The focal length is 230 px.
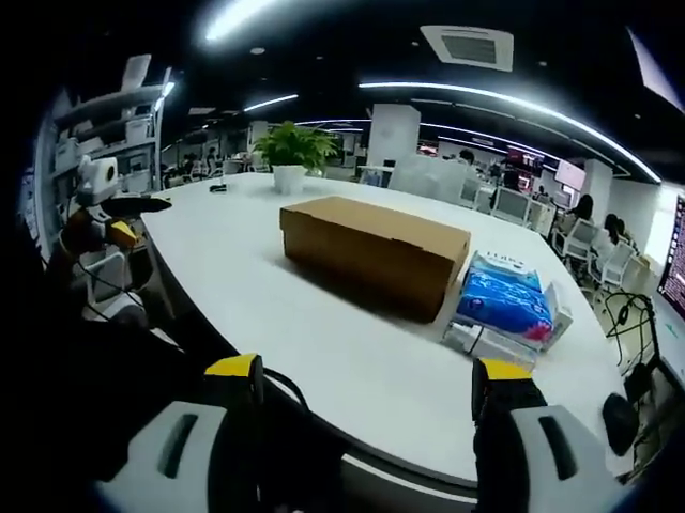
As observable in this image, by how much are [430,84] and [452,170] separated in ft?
9.914

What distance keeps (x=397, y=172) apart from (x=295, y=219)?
113.6 cm

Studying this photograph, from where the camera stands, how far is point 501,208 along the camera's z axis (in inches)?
88.40

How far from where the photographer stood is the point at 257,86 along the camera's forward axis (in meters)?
3.102

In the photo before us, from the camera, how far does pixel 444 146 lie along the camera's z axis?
4425mm

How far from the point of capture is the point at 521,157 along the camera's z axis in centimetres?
244.5

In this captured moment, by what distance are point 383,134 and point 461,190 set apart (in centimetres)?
393.6

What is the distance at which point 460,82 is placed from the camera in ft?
8.188

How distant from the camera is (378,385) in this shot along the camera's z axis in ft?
0.638

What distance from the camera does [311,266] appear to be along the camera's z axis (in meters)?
0.388

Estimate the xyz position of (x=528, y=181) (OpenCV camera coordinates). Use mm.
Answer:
(2548, -1183, 2507)

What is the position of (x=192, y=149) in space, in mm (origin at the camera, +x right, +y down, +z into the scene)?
(-4096, -2749, 3932)

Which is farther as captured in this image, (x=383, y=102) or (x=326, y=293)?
(x=383, y=102)

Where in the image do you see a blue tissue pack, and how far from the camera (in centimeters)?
(505, 301), 23.2 centimeters

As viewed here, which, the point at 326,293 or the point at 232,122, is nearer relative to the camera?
the point at 326,293

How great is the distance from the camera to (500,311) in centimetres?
22.3

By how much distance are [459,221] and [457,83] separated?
11.446ft

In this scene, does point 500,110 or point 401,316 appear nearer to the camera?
point 401,316
